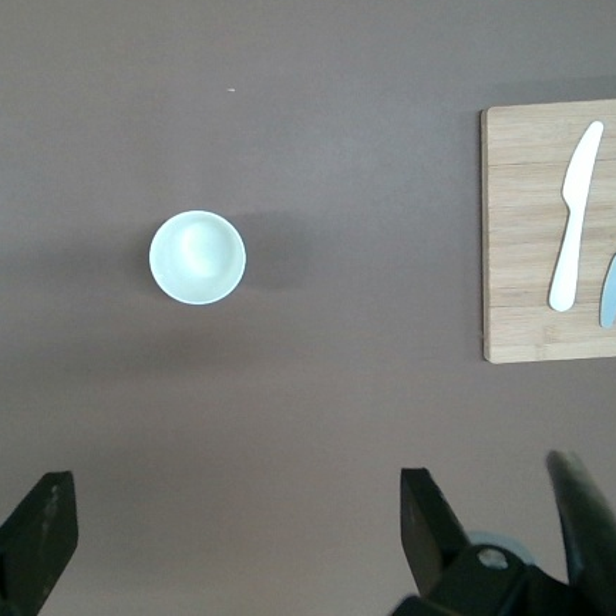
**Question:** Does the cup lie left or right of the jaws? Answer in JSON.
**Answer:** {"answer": "left"}

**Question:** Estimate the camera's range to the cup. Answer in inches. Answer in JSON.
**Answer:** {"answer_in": 20.5}

